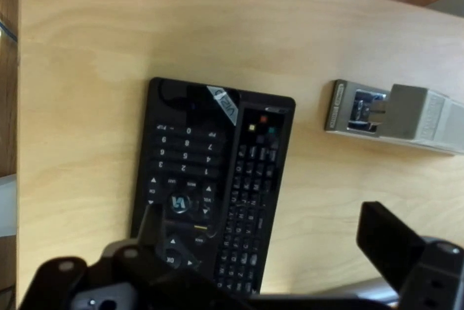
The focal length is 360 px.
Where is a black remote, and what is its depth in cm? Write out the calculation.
Pixel: (216, 128)
Endpoints: (138, 176), (277, 198)
Size in the image = √((277 − 138)² + (198 − 176)²) = 141 px
Real size ≈ 8.6 cm
Distance from the camera = focal length × real size ÷ size in the image = 360 × 8.6 ÷ 141 = 22.0 cm
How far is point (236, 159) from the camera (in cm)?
21.7
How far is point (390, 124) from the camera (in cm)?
22.1
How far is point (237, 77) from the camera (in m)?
0.235
